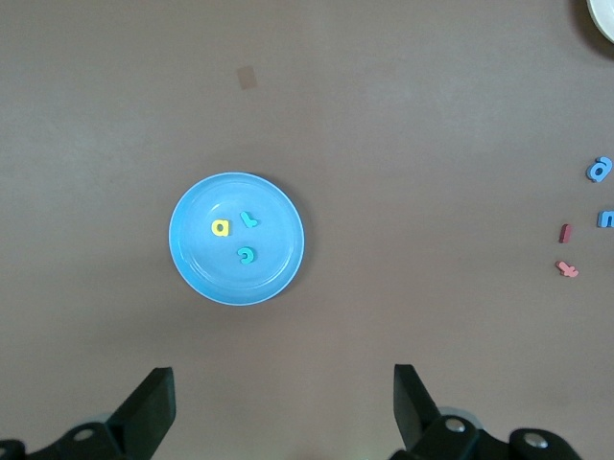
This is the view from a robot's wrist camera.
The physical width of the blue plate comes out to 19.7cm.
